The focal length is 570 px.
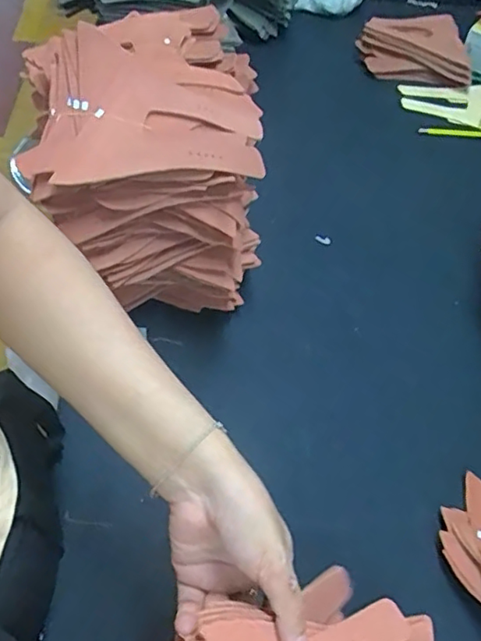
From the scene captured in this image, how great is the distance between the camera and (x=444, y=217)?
2.799ft

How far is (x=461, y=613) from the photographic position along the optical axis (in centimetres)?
49.0

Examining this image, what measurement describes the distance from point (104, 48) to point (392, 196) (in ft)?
1.791

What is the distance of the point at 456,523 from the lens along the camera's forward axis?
52.2 centimetres

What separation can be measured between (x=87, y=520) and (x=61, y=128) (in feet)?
1.223

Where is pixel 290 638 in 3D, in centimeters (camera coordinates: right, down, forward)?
(2.9, 18.6, 33.1)

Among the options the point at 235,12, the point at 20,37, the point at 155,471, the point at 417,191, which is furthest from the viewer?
the point at 20,37

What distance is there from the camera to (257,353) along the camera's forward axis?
634 millimetres

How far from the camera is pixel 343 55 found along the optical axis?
103.3cm

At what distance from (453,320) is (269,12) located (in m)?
0.684

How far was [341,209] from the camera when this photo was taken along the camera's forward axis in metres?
0.949

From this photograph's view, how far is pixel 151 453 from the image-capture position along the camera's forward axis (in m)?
0.350

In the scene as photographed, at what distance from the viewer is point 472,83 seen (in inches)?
37.56

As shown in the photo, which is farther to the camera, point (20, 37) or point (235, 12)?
point (20, 37)

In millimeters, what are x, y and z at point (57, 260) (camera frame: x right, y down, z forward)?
(-113, -37, 354)

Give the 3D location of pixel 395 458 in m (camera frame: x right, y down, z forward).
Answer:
(0.157, 0.140, 0.568)

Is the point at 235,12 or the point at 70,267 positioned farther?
the point at 235,12

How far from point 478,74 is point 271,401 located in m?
0.744

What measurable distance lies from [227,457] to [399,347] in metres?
0.373

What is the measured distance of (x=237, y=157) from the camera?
1.754 feet

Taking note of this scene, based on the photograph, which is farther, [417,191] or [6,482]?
[417,191]

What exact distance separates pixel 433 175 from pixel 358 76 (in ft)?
0.848

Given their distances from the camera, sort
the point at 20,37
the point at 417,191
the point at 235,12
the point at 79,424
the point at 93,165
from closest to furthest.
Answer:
the point at 93,165 < the point at 79,424 < the point at 417,191 < the point at 235,12 < the point at 20,37
